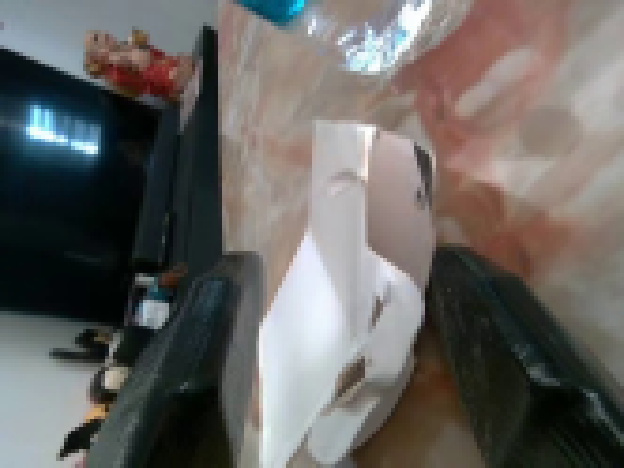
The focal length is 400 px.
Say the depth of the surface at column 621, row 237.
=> 7.6 centimeters
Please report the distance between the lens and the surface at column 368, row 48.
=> 15.3 centimeters
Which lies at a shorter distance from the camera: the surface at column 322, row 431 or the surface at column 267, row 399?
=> the surface at column 322, row 431
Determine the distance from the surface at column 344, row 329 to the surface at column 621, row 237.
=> 6.7 centimeters
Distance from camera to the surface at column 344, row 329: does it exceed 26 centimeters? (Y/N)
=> N
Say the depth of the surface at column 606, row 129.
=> 8.5 centimeters
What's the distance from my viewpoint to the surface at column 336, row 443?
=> 9.6 centimeters
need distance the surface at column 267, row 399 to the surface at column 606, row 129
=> 13.6 centimeters
